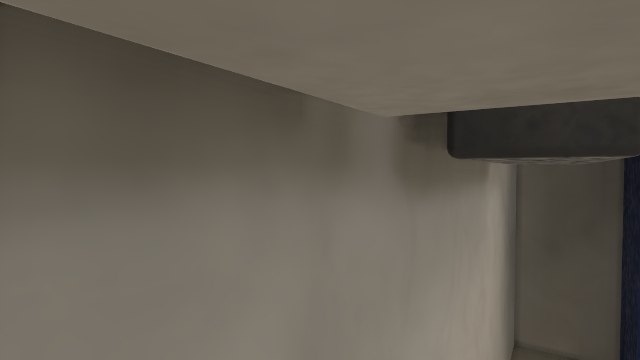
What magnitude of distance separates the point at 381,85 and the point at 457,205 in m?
1.099

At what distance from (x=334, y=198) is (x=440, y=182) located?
624 millimetres

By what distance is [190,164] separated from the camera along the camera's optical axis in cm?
34.8

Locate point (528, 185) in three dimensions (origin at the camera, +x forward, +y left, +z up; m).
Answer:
(3.177, -1.763, -0.047)

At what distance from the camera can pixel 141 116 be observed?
306 millimetres

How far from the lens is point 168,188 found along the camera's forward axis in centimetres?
32.9

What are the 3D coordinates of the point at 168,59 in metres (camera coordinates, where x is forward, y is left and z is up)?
(0.327, 0.132, 0.105)

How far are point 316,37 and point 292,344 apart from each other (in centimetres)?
41.5

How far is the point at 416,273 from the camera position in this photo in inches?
36.42

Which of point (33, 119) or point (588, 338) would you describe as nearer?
point (33, 119)

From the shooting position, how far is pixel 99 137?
10.97 inches

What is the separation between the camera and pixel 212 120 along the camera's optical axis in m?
0.370

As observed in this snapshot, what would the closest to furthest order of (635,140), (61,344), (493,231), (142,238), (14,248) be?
1. (14,248)
2. (61,344)
3. (142,238)
4. (635,140)
5. (493,231)

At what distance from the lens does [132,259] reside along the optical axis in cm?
30.2

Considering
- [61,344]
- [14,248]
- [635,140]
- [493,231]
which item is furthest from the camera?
[493,231]

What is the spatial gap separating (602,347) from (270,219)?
3594 mm

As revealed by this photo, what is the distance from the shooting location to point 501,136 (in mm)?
610

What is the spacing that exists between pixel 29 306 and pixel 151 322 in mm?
95

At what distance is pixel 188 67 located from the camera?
34.5 cm

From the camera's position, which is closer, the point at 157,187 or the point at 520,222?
the point at 157,187

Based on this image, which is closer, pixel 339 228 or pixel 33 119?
pixel 33 119

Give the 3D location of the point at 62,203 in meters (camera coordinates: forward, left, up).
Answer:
(0.258, 0.177, -0.016)

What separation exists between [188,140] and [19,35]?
0.140 metres
